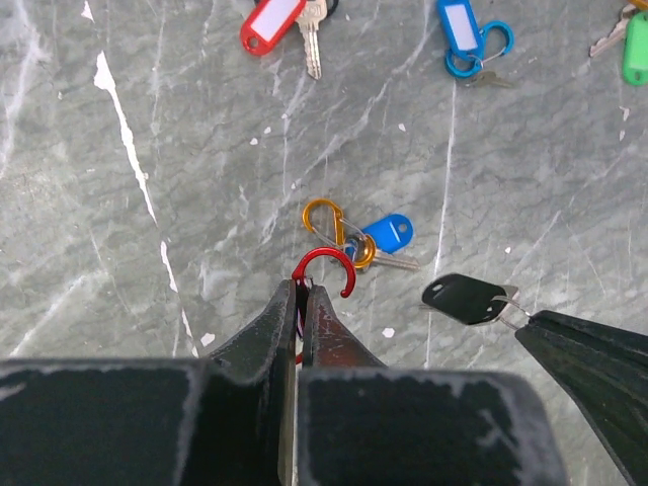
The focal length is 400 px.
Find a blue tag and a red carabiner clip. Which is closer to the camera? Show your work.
Blue tag: at (392, 233), depth ≈ 25.0 cm
Red carabiner clip: at (320, 252), depth ≈ 14.8 cm
Depths: 14.8 < 25.0
Closer: red carabiner clip
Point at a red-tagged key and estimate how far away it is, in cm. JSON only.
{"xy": [273, 17], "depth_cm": 22.9}
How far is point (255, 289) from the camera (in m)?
0.241
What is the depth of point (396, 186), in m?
0.252
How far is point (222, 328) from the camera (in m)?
0.238
